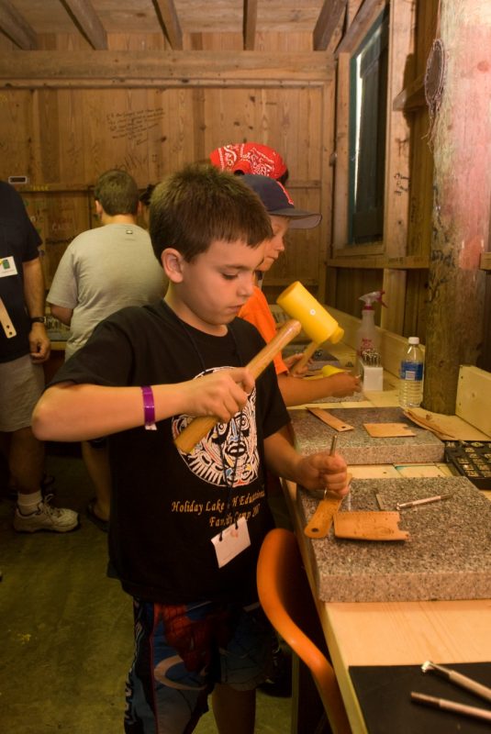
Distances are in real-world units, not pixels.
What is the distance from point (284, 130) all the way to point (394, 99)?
245cm

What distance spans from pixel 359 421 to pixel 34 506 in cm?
216

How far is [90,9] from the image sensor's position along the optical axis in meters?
4.25

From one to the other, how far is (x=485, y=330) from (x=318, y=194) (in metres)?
3.37

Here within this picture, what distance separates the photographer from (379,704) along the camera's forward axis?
648mm

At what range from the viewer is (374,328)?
2.75m

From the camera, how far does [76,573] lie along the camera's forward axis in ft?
9.00

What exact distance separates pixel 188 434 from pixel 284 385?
0.88 m

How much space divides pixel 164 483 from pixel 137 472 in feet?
0.22

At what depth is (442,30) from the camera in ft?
5.67

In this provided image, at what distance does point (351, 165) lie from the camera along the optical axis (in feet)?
14.7

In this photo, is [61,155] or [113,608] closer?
[113,608]

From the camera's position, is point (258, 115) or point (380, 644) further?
point (258, 115)

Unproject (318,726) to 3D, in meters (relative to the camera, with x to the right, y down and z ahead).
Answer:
(0.18, 0.87, 1.35)

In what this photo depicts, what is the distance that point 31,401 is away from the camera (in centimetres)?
282

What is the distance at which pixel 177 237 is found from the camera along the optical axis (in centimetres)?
117

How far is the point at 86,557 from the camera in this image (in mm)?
2895

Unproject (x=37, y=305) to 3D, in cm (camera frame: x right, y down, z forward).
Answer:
(-110, -32, 292)

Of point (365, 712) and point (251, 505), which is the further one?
point (251, 505)

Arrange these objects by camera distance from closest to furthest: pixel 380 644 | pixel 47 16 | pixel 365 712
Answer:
pixel 365 712 → pixel 380 644 → pixel 47 16

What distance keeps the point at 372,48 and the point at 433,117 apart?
235cm

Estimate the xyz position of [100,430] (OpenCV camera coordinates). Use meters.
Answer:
(-0.26, 0.12, 1.00)

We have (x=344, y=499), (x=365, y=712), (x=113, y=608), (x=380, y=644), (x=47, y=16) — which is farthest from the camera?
(x=47, y=16)
